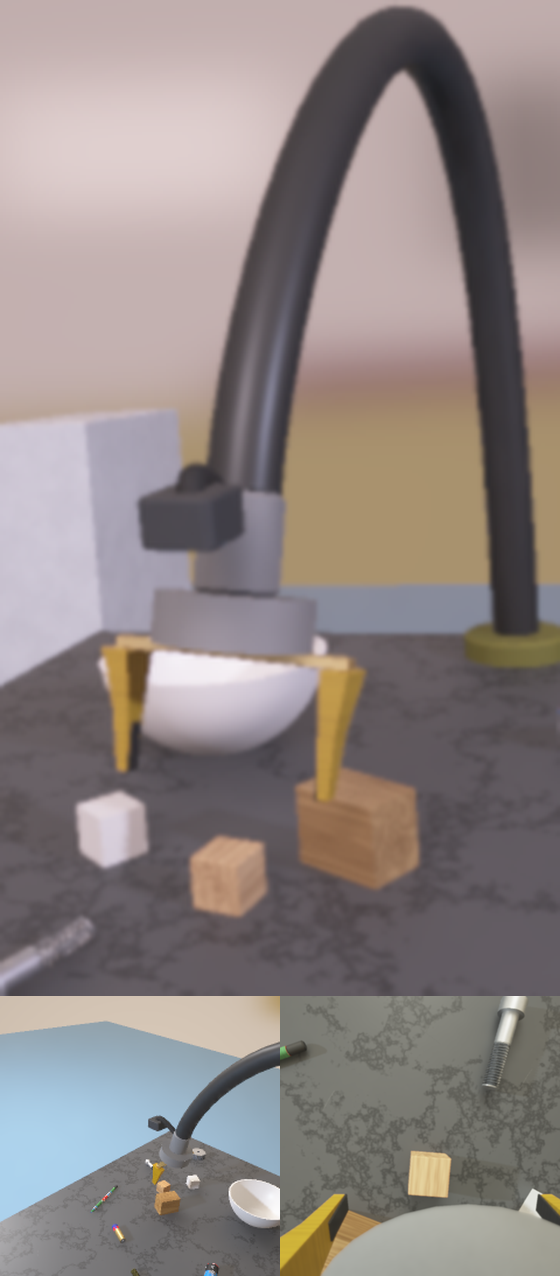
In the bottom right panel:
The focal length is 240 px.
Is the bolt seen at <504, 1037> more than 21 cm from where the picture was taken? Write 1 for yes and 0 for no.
0
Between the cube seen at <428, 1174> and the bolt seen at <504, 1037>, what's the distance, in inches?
Estimated: 4 in.
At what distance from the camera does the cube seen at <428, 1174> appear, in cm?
16 cm or so.
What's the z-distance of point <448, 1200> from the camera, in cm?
Maybe 19 cm.
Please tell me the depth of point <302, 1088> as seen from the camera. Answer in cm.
Point <302, 1088> sits about 18 cm away.
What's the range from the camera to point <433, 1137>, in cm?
19 cm or so.
